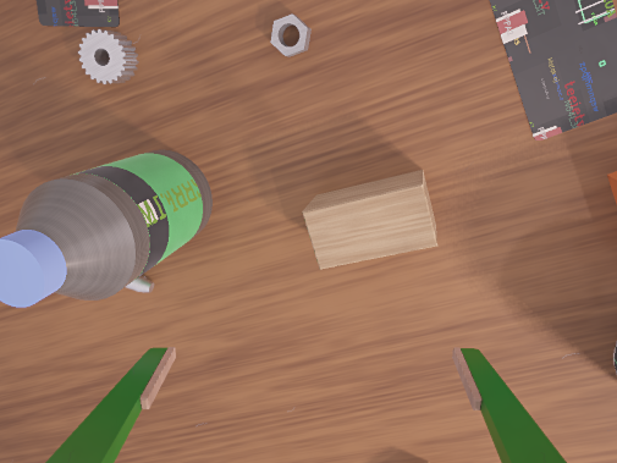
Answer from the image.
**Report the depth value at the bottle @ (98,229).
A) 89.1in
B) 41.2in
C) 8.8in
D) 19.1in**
C

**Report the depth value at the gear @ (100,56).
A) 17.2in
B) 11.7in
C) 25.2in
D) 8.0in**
B

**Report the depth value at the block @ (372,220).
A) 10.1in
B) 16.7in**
A

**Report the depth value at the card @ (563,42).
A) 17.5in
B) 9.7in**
B

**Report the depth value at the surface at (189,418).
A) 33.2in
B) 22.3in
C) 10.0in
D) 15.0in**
D

